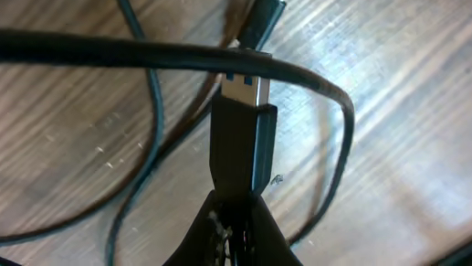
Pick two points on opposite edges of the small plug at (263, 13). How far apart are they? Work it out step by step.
Physical size ≈ 1.2 cm
Endpoints: (251, 8), (277, 20)
Apparent size = √((277 - 251)² + (20 - 8)²) = 29 px
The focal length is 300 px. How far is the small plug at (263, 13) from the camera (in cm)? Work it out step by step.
Distance from the camera = focal length · physical size / apparent size = 300 · 1.2 / 29 = 12.4 cm
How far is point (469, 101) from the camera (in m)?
0.180
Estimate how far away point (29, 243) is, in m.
0.170
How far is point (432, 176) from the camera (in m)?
0.208
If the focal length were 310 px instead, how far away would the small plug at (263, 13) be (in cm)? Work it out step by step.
Distance from the camera = focal length · physical size / apparent size = 310 · 1.2 / 29 = 12.8 cm
